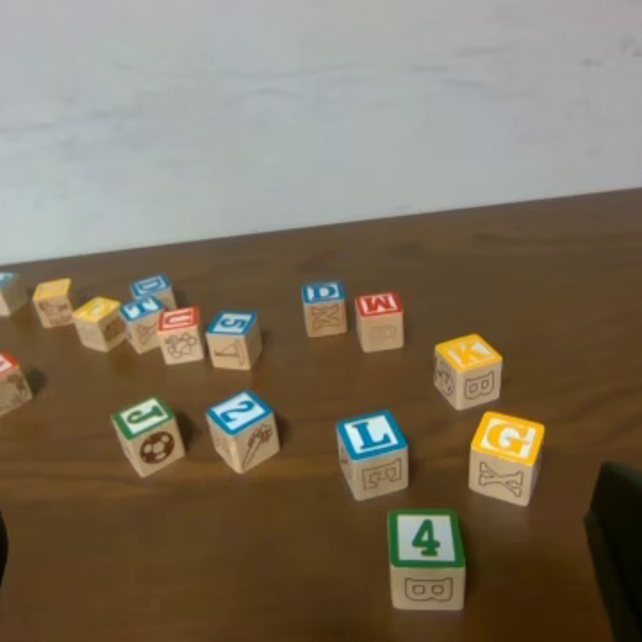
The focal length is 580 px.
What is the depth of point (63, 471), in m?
0.352
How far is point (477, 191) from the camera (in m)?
0.608
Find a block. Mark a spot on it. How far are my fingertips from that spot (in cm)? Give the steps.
Where the fingertips would meet: pixel (280, 530), depth ≈ 9.5 cm
Block: pixel (423, 532), depth ≈ 24.9 cm
Ahead = object depth - fingertip depth = 24.9 - 9.5 = 15.4 cm
Right of the fingertips ≈ 6.1 cm
Down from the fingertips ≈ 5.8 cm
Distance = sqrt(ahead^2 + right^2 + down^2) = sqrt(15.4^2 + 6.1^2 + 5.8^2) = 17.6 cm
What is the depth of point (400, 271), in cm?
51.4
